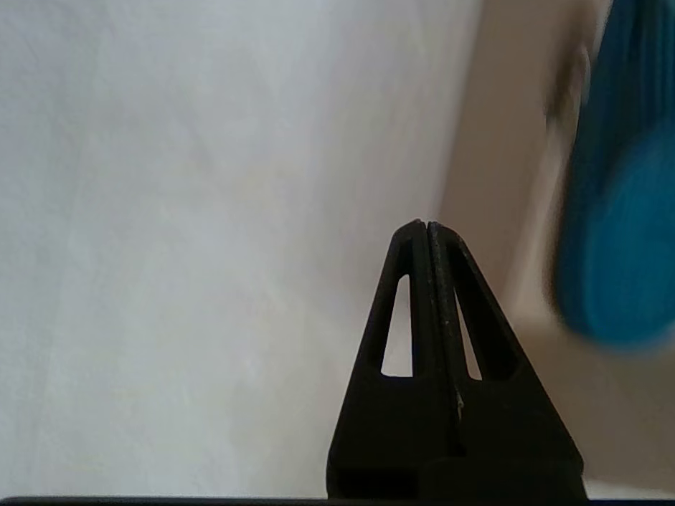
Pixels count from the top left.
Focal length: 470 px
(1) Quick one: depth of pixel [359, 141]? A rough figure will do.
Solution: 239 millimetres
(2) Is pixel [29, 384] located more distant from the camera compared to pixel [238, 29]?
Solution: yes
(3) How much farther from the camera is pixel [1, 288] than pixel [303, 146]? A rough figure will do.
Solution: 37 millimetres
